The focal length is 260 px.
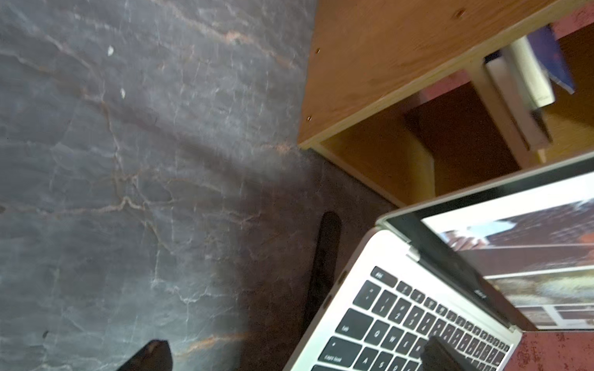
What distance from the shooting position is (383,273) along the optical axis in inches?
6.06

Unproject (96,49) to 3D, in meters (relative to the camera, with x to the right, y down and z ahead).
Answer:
(-0.138, -0.087, 0.184)

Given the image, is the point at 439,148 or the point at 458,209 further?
the point at 439,148

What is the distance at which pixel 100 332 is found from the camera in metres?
0.149

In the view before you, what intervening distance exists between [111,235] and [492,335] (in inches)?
13.55

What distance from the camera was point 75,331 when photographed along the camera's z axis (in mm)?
142

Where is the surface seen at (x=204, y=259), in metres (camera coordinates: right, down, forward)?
(-0.071, 0.054, 0.199)

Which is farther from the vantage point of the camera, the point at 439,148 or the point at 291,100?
the point at 439,148

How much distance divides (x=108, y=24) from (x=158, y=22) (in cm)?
3.8

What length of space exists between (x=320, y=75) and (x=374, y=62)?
0.079 meters

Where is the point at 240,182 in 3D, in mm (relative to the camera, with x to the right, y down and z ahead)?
(-51, -2, 236)

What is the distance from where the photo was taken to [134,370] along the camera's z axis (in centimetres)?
7.3

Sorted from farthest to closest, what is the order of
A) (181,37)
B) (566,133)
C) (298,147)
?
(566,133) → (298,147) → (181,37)

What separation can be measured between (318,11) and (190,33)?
0.209 meters

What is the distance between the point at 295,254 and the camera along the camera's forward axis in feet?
0.849

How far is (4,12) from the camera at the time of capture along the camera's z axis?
0.157 metres

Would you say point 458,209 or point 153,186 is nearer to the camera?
point 458,209

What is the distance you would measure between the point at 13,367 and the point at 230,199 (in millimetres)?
151

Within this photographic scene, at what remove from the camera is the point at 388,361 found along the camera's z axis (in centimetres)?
18.2

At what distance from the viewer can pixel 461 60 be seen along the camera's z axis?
181 millimetres

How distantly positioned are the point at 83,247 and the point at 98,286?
2.3 cm

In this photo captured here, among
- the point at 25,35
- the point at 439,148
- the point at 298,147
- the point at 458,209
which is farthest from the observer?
the point at 439,148

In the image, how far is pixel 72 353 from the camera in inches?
5.47
